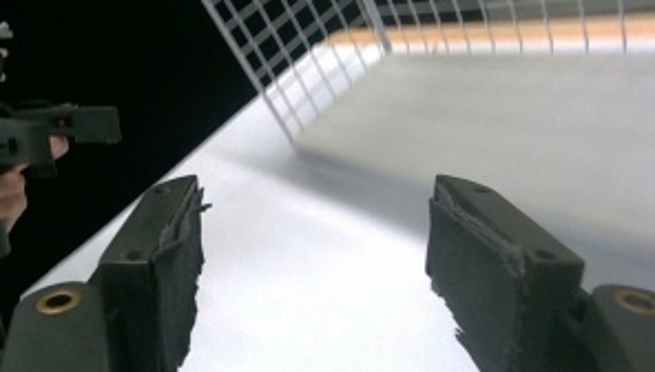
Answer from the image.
quick check: the spot at [609, 116] or the spot at [445, 111] closer to cam? Answer: The spot at [609, 116].
When you look at this photo, can you tell me which of the two, the spot at [344, 120] or the spot at [596, 125], is positioned farther away from the camera that took it? Answer: The spot at [344, 120].
Please determine how far apart the spot at [609, 116] and the spot at [576, 204] are. Answer: Approximately 75 millimetres.
What is the distance between the camera and the spot at [251, 209]? Answer: Approximately 444 millimetres.
What is the depth value of the spot at [576, 204]? Answer: Approximately 280 millimetres.
